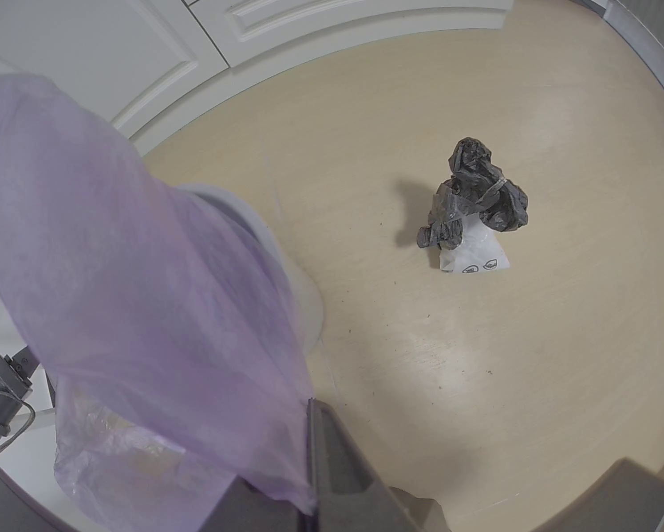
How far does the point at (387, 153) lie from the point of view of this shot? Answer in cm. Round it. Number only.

40

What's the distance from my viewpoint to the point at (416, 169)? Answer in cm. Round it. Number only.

39

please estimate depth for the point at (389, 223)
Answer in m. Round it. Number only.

0.38

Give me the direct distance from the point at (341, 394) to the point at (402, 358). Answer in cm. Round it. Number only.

11

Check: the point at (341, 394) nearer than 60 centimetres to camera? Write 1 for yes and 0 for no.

1

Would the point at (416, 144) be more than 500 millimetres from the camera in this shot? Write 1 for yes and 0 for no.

0

